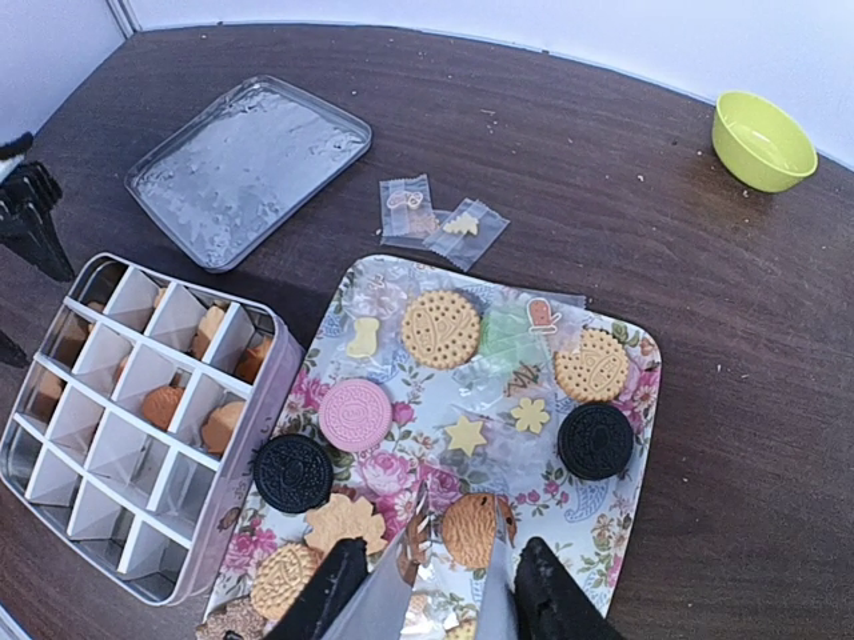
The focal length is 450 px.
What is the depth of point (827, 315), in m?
0.285
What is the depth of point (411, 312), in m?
0.275
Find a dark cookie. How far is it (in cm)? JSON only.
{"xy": [597, 436], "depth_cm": 24.3}
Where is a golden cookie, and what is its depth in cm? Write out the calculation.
Location: (441, 330)
Opposite edges: (402, 330), (479, 330)
Size in pixels = 479 − 402 = 77 px
Real size ≈ 4.7 cm
Depth = focal length × real size ÷ size in pixels = 450 × 4.7 ÷ 77 = 27.5 cm
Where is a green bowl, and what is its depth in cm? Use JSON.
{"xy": [757, 140], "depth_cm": 35.3}
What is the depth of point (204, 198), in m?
0.350
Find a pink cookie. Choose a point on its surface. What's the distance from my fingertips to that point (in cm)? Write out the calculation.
Where the fingertips would meet: at (440, 558), depth ≈ 9.2 cm
Pink cookie: at (354, 414), depth ≈ 26.0 cm
Ahead = object depth − fingertip depth = 26.0 − 9.2 = 16.8 cm
Right of the fingertips ≈ -4.8 cm
Down from the fingertips ≈ 0.3 cm
Straight-line distance = √(ahead² + right² + down²) = √(16.8² + (-4.8)² + 0.3²) = 17.5 cm
